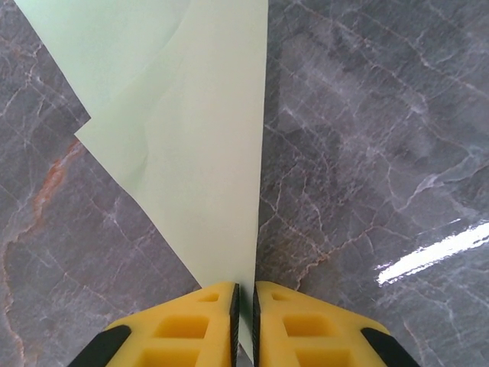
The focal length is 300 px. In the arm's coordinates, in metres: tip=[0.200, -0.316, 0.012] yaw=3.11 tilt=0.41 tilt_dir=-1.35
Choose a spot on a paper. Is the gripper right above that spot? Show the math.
Paper: at (199, 153)
Going straight down, the gripper lands at: (246, 290)
Error right in the image ≈ -0.014 m
Error up in the image ≈ 0.045 m
Image right, in the arm's axes = (cos(yaw), sin(yaw)) = (cos(3.11), sin(3.11)) = (-1.000, 0.032)
Image up, in the arm's axes = (-sin(yaw), cos(yaw)) = (-0.032, -1.000)
Move = error right · image right + error up · image up = -0.014 · (-1.000, 0.032) + 0.045 · (-0.032, -1.000) = (0.013, -0.045) m
Goal = tip + move = (0.200, -0.316) + (0.013, -0.045) = (0.213, -0.361) m
Distance to move = √(0.013² + (-0.045)²) = 0.047 m
Lined up (within 0.02 m)? 0.047 ≥ 0.02, so no
